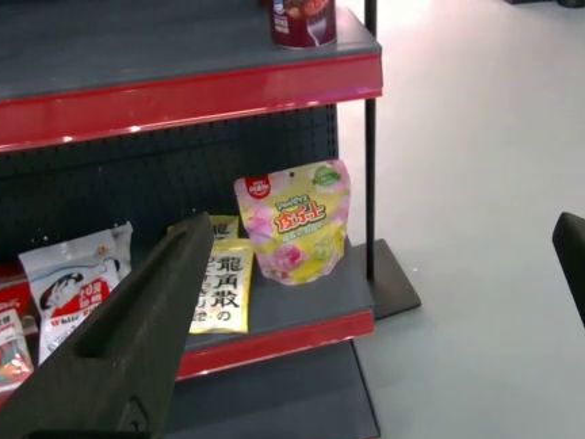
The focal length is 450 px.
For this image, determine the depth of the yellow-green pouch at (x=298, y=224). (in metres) About 0.688m
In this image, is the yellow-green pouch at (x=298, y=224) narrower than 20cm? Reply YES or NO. YES
